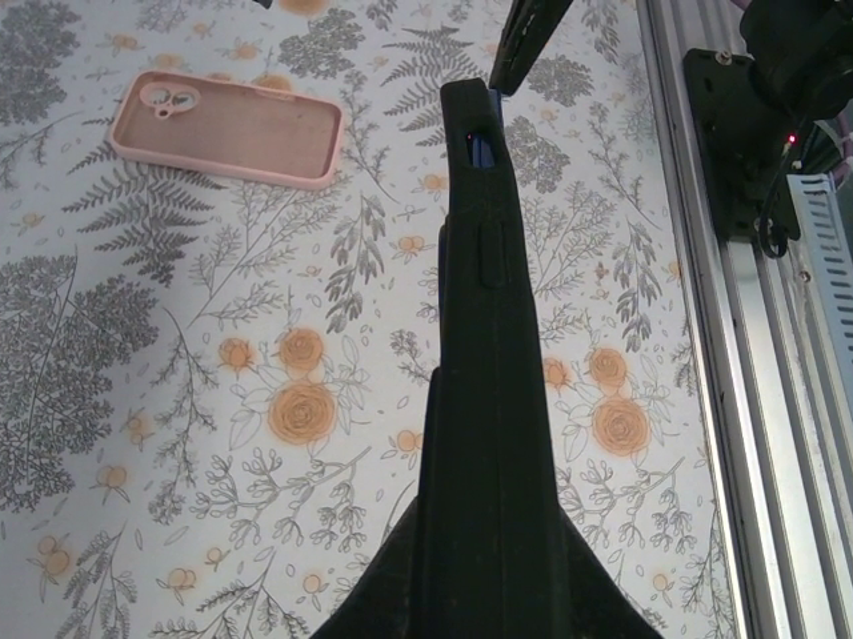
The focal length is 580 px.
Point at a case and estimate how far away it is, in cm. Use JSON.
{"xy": [232, 129], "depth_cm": 41.8}
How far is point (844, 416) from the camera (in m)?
0.408
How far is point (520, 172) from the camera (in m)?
0.451
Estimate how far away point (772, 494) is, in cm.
37.9
